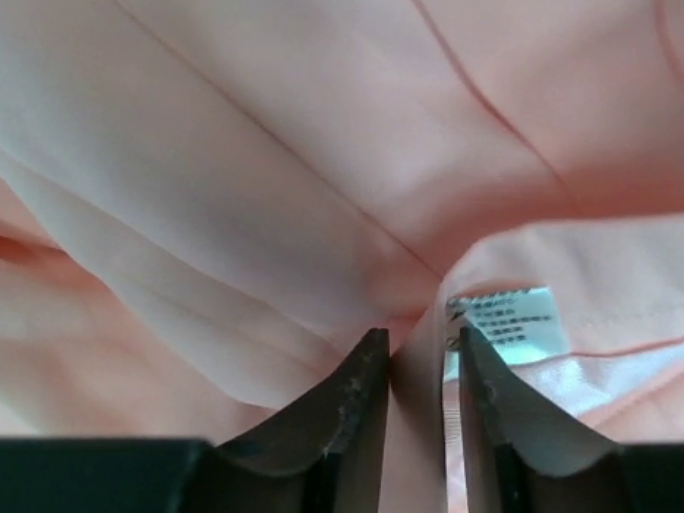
Relative to the camera, the cloth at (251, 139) sits at a depth of 133 mm.
Centering the tool tip on the cloth calls for a sideways translation of 39 mm to the left.
